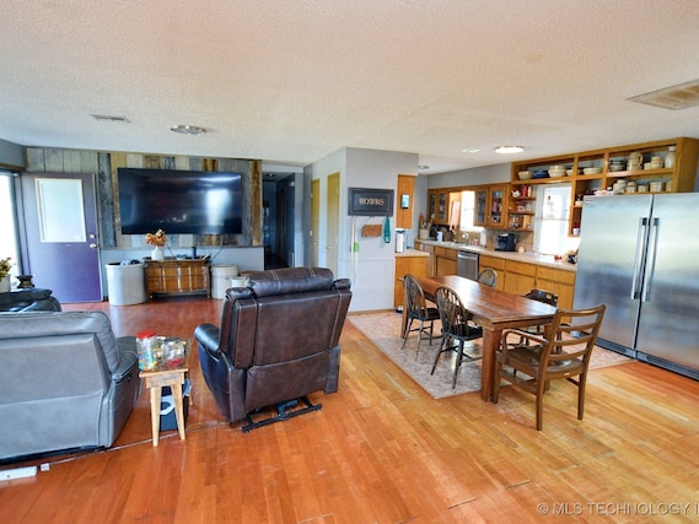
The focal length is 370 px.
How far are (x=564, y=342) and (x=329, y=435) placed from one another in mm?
1777

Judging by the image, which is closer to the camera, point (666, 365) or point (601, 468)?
point (601, 468)

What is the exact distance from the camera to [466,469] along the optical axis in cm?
224

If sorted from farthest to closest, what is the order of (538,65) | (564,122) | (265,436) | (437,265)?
(437,265)
(564,122)
(265,436)
(538,65)

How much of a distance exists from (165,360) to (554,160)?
19.4 feet

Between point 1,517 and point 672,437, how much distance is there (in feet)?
13.4

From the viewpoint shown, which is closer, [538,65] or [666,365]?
[538,65]

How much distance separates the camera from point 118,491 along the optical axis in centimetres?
210

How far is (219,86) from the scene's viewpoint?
2.82m

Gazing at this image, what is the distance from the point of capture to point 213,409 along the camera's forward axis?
2.95m

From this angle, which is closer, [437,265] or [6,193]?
[6,193]

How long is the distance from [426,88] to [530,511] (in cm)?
273

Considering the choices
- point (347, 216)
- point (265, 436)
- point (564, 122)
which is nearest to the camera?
point (265, 436)

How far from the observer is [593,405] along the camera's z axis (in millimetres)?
2999

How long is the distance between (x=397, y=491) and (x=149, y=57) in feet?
9.63

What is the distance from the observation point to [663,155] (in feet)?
14.0

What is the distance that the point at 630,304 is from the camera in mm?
3966

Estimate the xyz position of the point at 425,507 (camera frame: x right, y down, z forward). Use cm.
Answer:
(41, 130, 195)

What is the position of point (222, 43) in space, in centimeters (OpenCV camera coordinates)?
(-69, -121, 209)

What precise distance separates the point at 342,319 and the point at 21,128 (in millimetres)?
4597

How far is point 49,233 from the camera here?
5.98m

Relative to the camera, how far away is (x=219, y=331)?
9.12 ft

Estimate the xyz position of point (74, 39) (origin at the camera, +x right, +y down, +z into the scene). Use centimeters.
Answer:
(-150, -122, 211)
